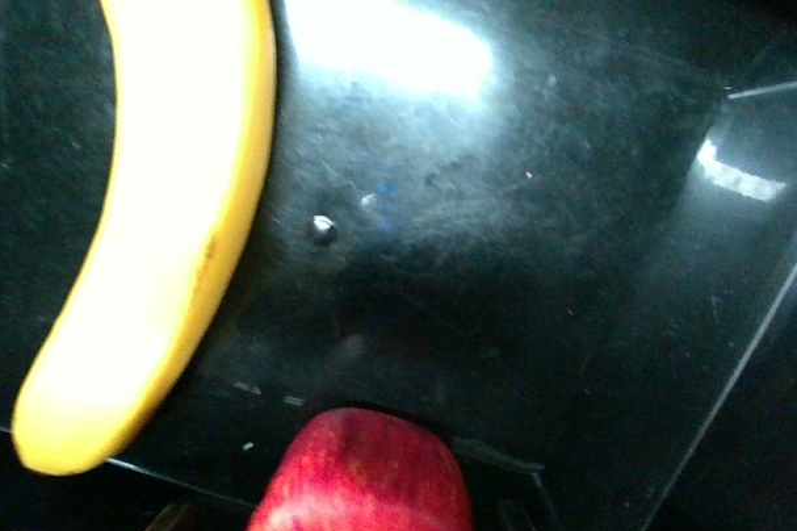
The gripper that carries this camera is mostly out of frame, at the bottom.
From where the picture was taken, the banana is about 11.8 centimetres away.
Measured against the claw, the banana lies left.
The up/down offset of the banana from the tool axis, in the gripper's own frame, is 12.6 centimetres up.
